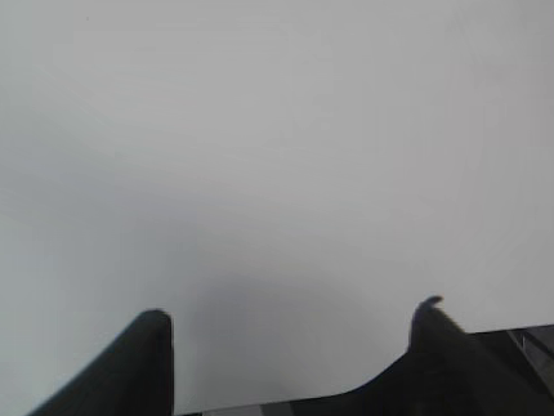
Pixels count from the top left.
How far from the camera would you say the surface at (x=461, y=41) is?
330 millimeters
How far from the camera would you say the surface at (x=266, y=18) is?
309 millimeters
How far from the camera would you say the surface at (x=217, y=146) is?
312 millimeters
